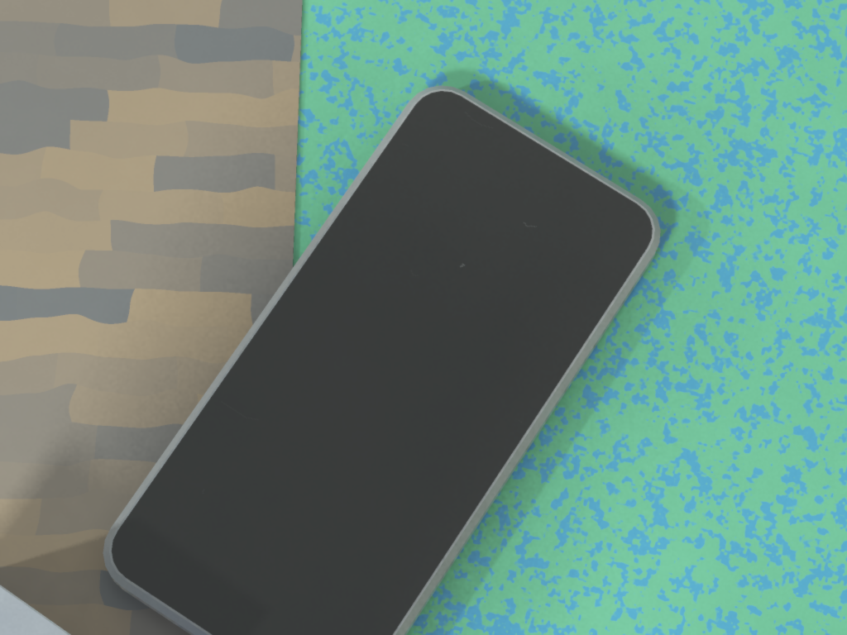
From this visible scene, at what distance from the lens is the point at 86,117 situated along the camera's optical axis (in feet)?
1.947

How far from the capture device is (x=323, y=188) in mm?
591

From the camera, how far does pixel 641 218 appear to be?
580mm

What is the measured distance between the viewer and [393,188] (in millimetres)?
581

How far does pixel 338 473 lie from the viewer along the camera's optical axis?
0.562m

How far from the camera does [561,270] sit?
576 millimetres

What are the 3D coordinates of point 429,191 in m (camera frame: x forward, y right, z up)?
(0.581, 0.001, 0.030)

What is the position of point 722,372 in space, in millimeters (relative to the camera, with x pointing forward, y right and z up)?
(579, 70, -13)

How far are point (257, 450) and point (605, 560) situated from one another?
0.083m

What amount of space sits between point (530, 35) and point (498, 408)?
97 millimetres

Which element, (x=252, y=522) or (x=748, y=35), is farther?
(x=748, y=35)

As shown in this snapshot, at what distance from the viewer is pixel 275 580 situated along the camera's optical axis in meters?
0.555

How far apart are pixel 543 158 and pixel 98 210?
0.106 meters

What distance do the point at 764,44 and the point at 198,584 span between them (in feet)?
0.621

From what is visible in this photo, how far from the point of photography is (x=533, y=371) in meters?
0.569

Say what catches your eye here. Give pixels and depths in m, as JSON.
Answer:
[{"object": "phone", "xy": [386, 384], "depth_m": 0.568}]
